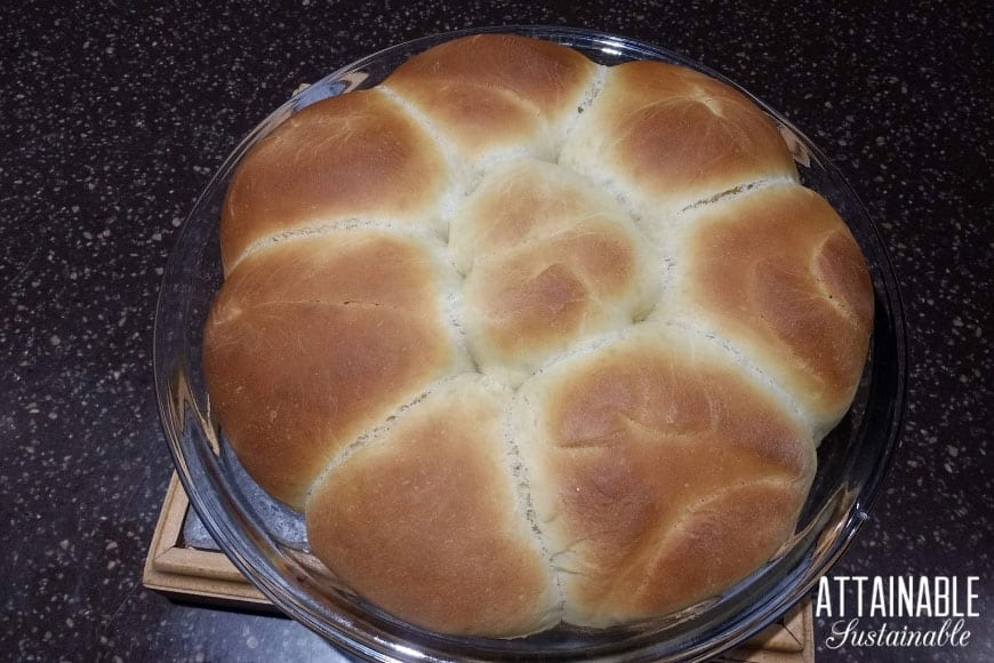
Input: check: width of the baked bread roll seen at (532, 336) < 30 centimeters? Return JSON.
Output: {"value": true}
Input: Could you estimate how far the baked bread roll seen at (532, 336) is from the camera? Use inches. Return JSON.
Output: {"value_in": 12.9}
